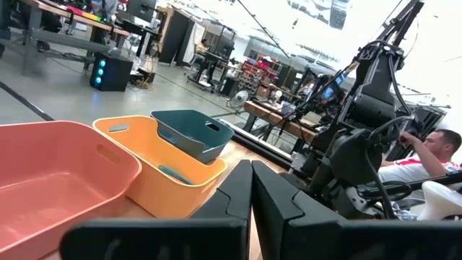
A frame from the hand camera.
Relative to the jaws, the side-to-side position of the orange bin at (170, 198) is 0.09 metres to the left.
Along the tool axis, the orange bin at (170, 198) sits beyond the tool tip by 0.17 metres.
